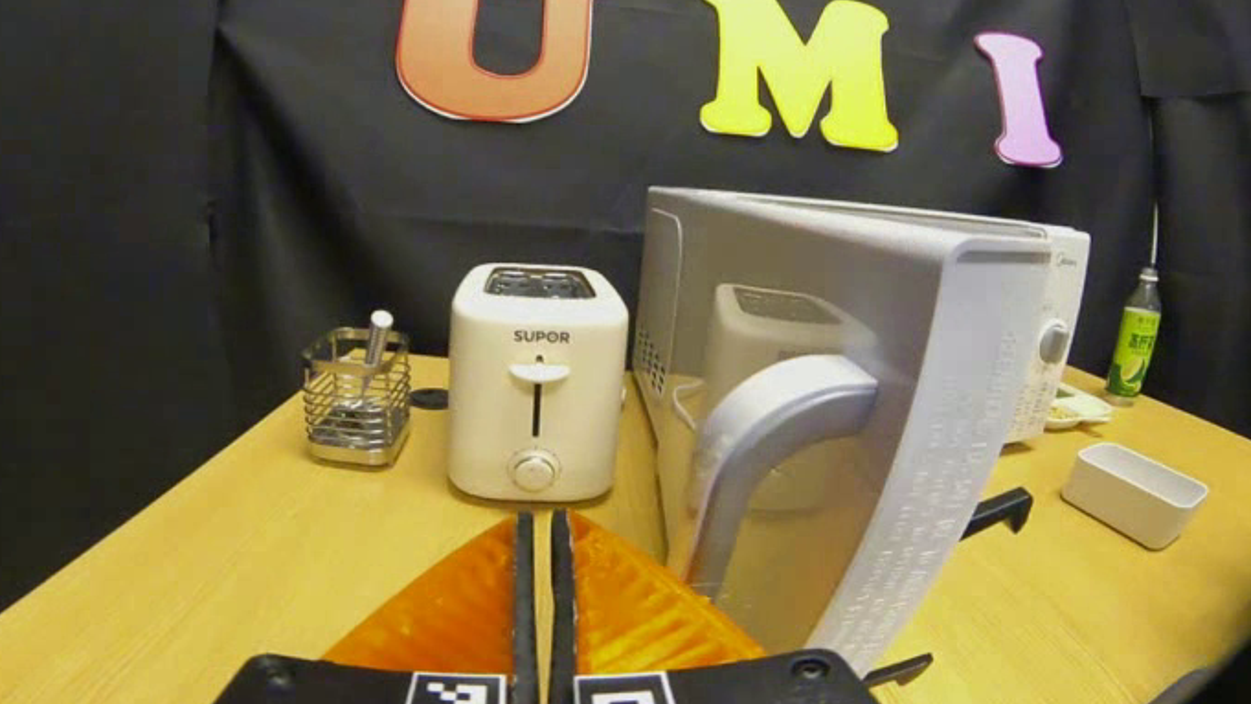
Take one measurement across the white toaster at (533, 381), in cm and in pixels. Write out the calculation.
Physical size ~ 11.5 cm
Edges: (451, 378), (624, 386)
Size in pixels = sqrt((624 - 451)**2 + (386 - 378)**2) = 173 px
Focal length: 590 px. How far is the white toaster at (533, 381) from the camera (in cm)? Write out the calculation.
Distance = focal length * physical size / size in pixels = 590 * 11.5 / 173 = 39.2 cm
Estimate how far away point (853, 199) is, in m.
0.81
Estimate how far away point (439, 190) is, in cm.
76.2
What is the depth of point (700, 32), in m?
0.78
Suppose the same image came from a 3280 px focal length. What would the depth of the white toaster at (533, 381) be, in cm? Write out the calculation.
Distance = focal length * physical size / size in pixels = 3280 * 11.5 / 173 = 218.0 cm
